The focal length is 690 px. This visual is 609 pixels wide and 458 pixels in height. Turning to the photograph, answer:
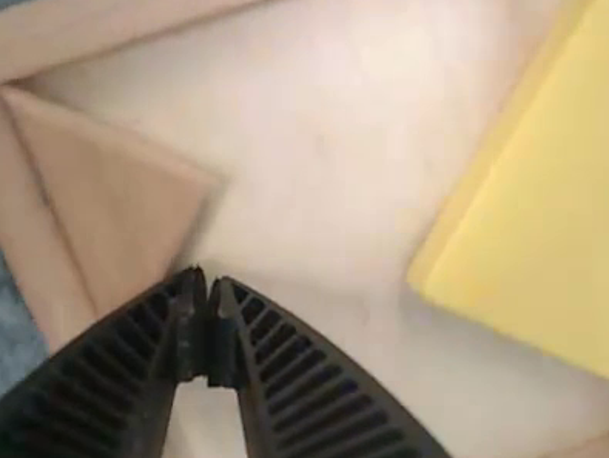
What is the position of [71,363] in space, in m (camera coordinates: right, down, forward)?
(-0.034, 0.020, 0.101)

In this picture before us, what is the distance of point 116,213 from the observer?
0.130m

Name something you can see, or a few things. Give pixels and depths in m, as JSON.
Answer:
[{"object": "pale wooden triangle", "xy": [111, 201], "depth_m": 0.130}, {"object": "large yellow triangle", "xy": [586, 201], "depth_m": 0.135}]

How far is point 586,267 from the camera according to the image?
13.9 cm

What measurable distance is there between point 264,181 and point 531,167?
0.050 metres

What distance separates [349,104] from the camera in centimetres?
13.4

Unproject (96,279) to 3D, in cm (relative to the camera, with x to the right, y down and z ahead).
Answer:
(-4.0, 1.0, 13.4)

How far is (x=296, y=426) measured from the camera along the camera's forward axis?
95 mm

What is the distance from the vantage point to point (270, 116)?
0.438 feet

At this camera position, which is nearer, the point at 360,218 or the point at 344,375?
the point at 344,375

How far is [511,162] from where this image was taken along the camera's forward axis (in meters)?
0.131

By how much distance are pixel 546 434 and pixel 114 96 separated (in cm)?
11.9

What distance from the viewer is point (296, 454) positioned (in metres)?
0.090

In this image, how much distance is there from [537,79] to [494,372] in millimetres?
65

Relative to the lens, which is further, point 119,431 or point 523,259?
point 523,259

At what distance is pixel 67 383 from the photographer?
0.096 m

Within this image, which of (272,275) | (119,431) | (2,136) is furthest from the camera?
(272,275)

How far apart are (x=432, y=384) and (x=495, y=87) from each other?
0.215 ft
